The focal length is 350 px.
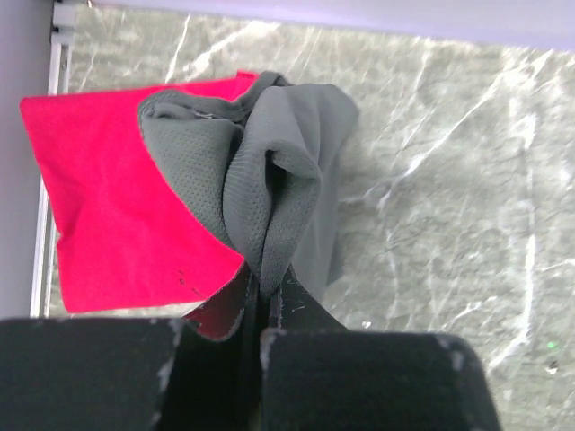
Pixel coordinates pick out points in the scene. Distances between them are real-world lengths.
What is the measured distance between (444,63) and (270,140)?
0.909 feet

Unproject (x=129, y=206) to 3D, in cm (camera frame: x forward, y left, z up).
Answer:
(31.9, 14.2, 1.1)

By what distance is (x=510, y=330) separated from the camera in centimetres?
32.8

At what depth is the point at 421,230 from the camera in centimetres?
32.9

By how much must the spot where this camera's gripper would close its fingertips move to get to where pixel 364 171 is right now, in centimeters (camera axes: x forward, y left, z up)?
(18.0, -7.9, 6.1)

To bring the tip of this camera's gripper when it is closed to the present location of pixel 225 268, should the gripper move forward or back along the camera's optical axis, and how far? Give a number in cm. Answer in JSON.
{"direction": "forward", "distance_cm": 15.9}

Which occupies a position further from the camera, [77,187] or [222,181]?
[77,187]

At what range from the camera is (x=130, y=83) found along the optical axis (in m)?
0.342

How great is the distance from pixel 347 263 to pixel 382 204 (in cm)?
6.5

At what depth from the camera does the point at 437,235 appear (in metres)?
0.328

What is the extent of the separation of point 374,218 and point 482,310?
13.4cm

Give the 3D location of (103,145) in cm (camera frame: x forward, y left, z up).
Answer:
(31.8, 16.6, 6.6)

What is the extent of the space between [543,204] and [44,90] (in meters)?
0.511

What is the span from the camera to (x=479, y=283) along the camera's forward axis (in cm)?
32.7

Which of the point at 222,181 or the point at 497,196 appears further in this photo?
the point at 497,196

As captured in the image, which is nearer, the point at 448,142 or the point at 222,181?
the point at 222,181

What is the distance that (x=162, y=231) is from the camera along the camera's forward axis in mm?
314

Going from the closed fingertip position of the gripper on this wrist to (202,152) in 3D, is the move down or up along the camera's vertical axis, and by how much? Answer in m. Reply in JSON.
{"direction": "up", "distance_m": 0.040}

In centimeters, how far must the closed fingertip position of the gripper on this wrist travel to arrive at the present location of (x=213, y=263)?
17.1

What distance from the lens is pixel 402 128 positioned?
0.324m

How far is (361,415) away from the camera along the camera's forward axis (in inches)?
1.13

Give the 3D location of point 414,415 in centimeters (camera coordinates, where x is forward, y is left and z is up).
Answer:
(2.9, -1.1, -1.6)

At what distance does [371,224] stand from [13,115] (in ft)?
1.211

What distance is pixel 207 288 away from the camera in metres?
0.313

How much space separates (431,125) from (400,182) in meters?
0.060
